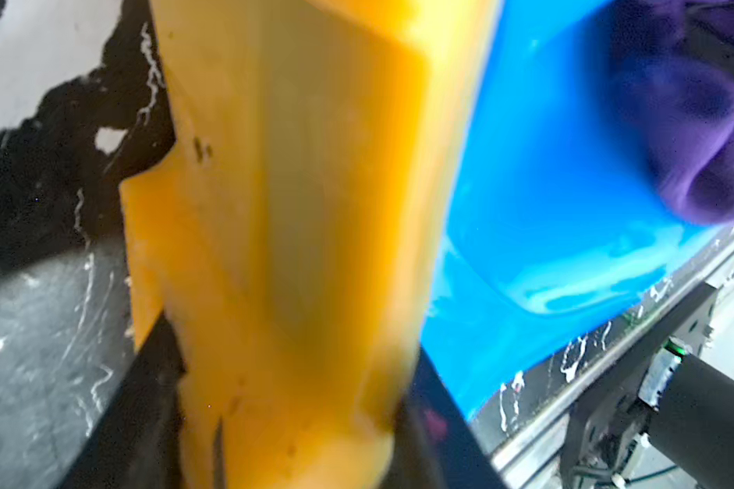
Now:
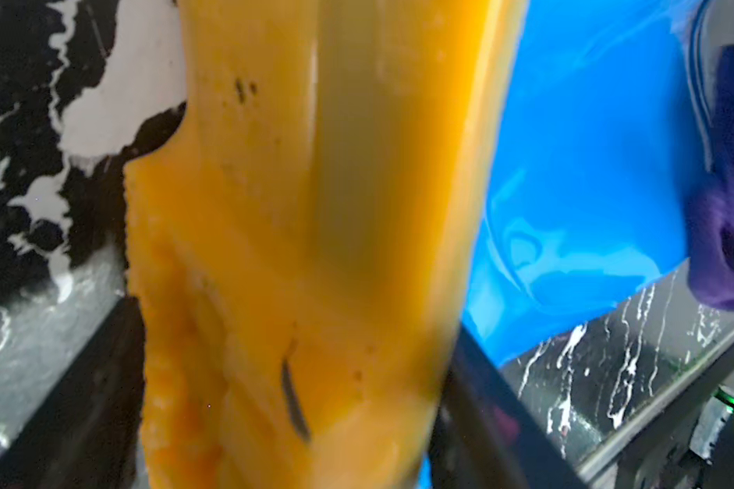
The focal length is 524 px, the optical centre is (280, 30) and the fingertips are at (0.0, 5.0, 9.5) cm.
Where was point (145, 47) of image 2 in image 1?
[45, 9]
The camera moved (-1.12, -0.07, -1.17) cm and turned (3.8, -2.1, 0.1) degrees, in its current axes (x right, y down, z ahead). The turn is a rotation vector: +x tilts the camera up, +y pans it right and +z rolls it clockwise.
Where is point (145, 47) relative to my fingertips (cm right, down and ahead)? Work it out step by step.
Same point in image 1: (45, 9)
Lens distortion: small
Without the rotation = (45, 9) rotated by (-3.8, 2.1, -0.1) degrees = (68, 44)
Disparity in x = 68 - 145 = -77 px
Pixels from centre = 68 - 280 = -212 px
Depth = (focal length * move right - pixels from centre * move ahead) / disparity = (524 * (-1.12) - (-212) * (-1.17)) / (-77) = (-586.88 - 248.04) / (-77) = -834.92 / (-77) = 10.8 cm
Right of the camera = (x - centre x) * depth / focal length = (145 - 280) * 10.8 / 524 = -2.8 cm
Down from the camera = (y - centre y) * depth / focal length = (47 - 30) * 10.8 / 524 = 0.4 cm
Offset = (right, down, depth) - fingertips = (-2.8, 0.4, 10.8) - (0.0, 5.0, 9.5) = (-2.8, -4.6, 1.3) cm
If I closed now, would that point be between the fingertips? no
